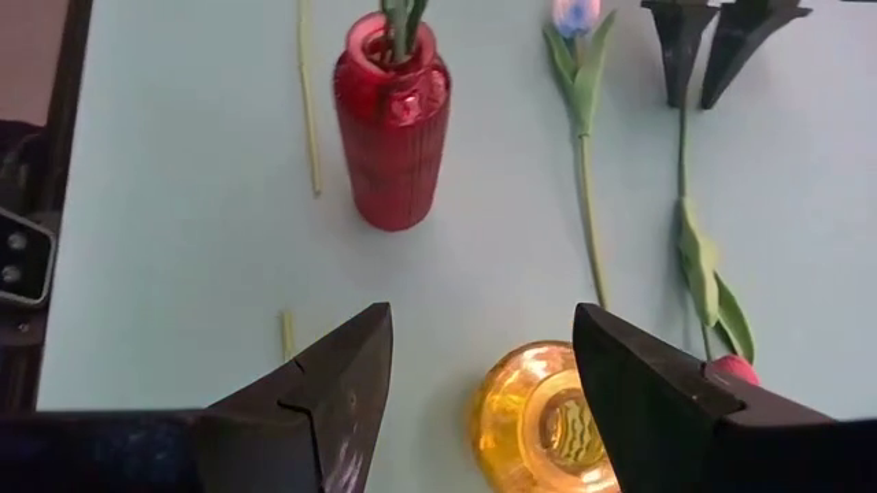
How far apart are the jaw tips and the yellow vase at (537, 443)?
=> About 8.0 centimeters.
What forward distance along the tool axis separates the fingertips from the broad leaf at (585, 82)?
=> 24.9 centimeters.
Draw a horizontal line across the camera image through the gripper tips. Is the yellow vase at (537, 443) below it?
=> Yes.
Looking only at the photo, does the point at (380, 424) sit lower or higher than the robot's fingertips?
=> The point at (380, 424) is lower in the photo.
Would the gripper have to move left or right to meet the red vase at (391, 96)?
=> From what I can see, left.
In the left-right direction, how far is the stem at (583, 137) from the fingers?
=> Something like 9.1 centimeters right.
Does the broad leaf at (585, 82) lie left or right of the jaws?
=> Confirmed: right.
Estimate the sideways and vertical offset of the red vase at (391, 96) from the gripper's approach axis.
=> Go 3.2 centimeters left and 5.0 centimeters up.
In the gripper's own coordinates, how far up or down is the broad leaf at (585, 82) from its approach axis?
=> You'd move 5.5 centimeters up.
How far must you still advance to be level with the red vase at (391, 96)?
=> Looks like 8.8 centimeters.
